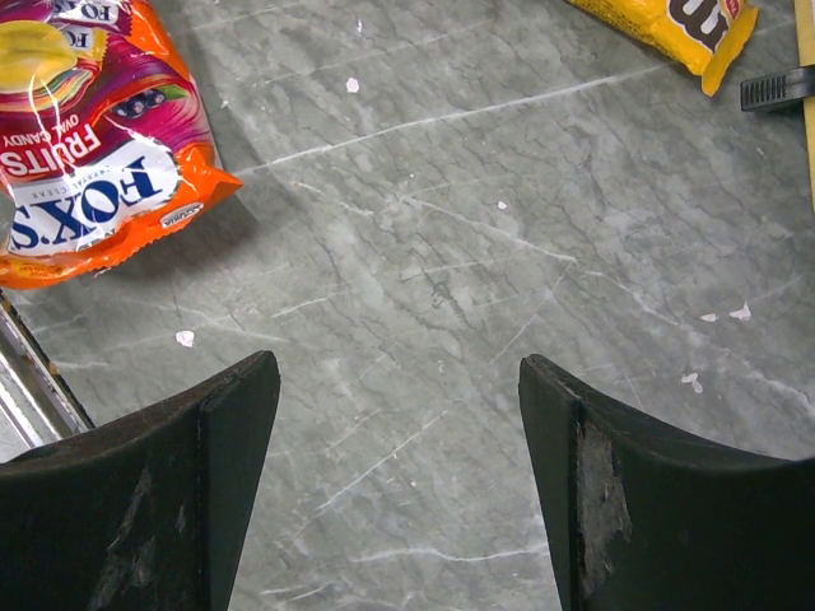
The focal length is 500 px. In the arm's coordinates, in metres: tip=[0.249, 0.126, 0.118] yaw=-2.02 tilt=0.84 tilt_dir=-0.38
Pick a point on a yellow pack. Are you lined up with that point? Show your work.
Yellow pack: at (703, 35)
Where the gripper would land if lowered straight down: (428, 324)
Gap right in the image ≈ 0.121 m
Gap up in the image ≈ 0.129 m
Image right, in the arm's axes = (cos(yaw), sin(yaw)) = (cos(-2.02), sin(-2.02)) = (-0.434, -0.901)
Image up, in the arm's axes = (-sin(yaw), cos(yaw)) = (0.901, -0.434)
Move = gap right × image right + gap up × image up = 0.121 × (-0.434, -0.901) + 0.129 × (0.901, -0.434) = (0.064, -0.165) m
Target = tip + move = (0.249, 0.126) + (0.064, -0.165) = (0.313, -0.039) m
Distance to move = √(0.064² + (-0.165)²) = 0.177 m
Lined up (within 0.02 m)? 0.177 ≥ 0.02, so no
